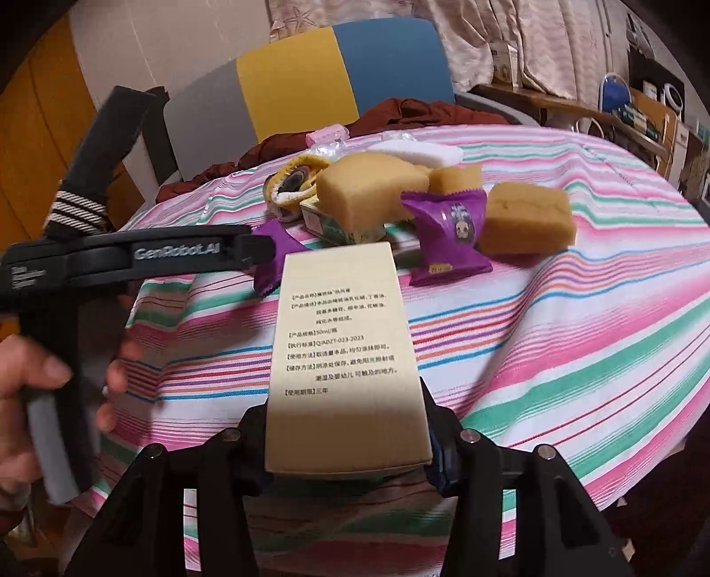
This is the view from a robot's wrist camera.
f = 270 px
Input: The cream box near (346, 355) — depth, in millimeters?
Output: 89
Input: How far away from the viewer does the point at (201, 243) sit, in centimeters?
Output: 10.5
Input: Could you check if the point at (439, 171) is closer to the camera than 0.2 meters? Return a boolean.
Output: True
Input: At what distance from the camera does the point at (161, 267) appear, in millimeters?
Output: 90
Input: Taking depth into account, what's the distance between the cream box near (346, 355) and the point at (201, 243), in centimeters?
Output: 7.9
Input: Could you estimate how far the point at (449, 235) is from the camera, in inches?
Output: 5.6
